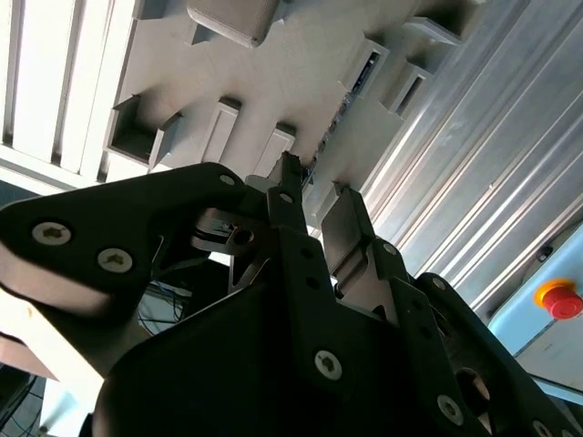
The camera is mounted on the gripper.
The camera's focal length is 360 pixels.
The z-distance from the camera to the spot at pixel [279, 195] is twelve centimetres.
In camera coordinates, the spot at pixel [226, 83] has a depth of twenty-seven centimetres.
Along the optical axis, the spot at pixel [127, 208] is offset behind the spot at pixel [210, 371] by two centimetres.
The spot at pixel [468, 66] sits twenty-seven centimetres from the camera.
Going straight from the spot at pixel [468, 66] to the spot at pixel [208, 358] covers twenty-nine centimetres.
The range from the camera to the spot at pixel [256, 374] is seven centimetres.
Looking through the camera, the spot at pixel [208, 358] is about six centimetres away.
